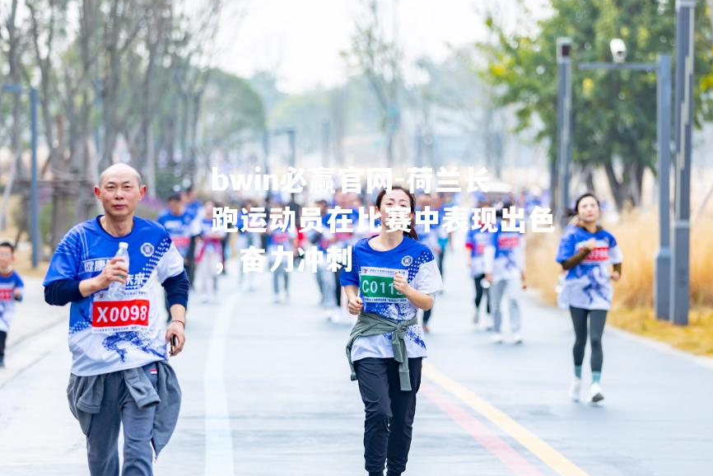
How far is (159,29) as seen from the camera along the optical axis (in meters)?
48.0

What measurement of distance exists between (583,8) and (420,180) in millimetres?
17260

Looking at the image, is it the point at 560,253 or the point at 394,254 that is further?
the point at 560,253

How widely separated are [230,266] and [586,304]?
1141 inches

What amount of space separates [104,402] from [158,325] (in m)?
0.39

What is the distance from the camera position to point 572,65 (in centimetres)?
4010

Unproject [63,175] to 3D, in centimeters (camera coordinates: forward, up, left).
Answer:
(4046, 147, 682)

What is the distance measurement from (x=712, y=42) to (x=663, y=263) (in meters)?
15.2

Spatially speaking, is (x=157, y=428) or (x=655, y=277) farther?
(x=655, y=277)

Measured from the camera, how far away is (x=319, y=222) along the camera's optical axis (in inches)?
1001

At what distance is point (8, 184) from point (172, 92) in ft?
126

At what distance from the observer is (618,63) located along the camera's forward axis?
3166cm

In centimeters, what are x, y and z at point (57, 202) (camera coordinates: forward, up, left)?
(3770, 78, 649)

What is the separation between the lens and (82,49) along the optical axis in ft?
119

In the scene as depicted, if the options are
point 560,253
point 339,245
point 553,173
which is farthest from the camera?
point 553,173

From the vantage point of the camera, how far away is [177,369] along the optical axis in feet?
53.8

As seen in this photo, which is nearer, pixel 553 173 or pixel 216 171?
pixel 216 171

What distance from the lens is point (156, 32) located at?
161 feet

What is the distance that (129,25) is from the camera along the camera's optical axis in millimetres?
43208

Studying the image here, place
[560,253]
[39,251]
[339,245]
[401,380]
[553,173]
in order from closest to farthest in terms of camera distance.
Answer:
[401,380] < [560,253] < [339,245] < [39,251] < [553,173]

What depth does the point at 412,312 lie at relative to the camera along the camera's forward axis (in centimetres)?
892

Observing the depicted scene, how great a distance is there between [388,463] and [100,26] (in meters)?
51.7

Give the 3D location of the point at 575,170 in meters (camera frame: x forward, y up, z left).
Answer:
(48.48, 1.88, -6.15)
